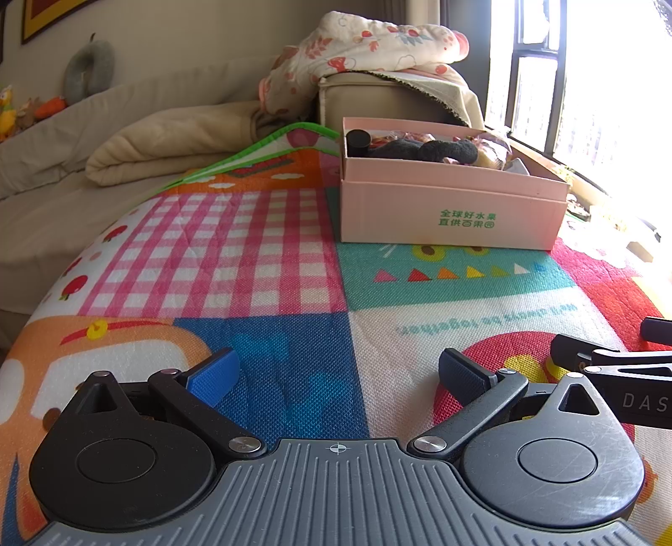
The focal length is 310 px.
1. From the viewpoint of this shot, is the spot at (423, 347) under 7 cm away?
no
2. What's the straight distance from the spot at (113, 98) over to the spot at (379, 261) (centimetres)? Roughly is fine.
118 cm
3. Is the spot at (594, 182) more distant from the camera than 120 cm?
yes
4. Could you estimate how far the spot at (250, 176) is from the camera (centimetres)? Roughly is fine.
37 cm
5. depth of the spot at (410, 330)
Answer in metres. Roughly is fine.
0.17 m
